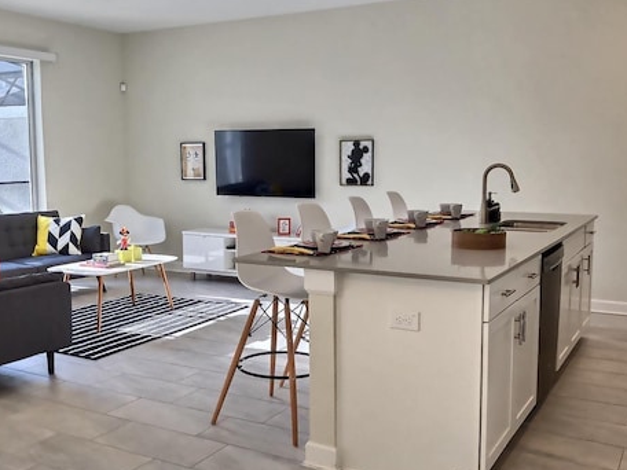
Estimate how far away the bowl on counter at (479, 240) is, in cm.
351.8
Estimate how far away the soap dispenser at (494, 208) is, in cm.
416.8
